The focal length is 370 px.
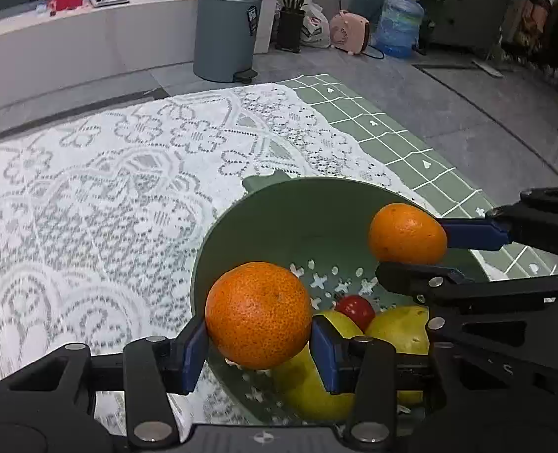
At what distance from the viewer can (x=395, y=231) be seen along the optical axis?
0.191 meters

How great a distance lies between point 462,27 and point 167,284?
3040 mm

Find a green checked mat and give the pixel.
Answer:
[410, 144]

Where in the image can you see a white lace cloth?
(38,213)

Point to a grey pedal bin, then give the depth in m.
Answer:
(228,30), 1.256 m

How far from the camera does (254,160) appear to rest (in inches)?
15.74

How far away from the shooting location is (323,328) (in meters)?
0.134

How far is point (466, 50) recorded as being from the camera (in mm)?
2720

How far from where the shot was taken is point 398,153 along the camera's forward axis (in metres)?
0.470

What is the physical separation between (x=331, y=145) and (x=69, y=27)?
4.015 ft

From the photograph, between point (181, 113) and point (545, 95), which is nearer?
point (181, 113)

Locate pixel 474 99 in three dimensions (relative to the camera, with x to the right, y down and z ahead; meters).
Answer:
(1.203, -0.785, 1.945)

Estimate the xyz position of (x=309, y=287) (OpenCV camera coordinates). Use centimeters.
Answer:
(2.5, 4.9, 29.6)

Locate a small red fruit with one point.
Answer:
(356,309)

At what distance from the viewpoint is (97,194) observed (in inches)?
12.81

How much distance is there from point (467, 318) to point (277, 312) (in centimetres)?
7.3

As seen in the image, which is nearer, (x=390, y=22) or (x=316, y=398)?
(x=316, y=398)

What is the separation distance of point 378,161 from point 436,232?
0.271 m

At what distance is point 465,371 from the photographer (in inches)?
3.18

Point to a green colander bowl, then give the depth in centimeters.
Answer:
(311,203), 27.0 centimeters

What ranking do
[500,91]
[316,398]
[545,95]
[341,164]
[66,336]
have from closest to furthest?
[316,398] → [66,336] → [341,164] → [500,91] → [545,95]

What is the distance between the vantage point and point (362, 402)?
70 millimetres

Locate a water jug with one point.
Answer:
[400,22]
